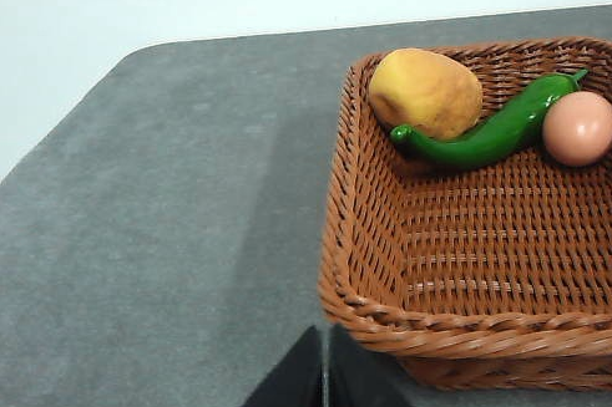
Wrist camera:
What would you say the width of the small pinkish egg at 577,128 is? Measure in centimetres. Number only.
4.7

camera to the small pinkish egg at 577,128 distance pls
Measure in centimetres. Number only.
34.5

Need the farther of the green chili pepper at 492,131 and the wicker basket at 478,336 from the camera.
green chili pepper

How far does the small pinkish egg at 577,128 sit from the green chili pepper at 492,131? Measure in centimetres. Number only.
5.0

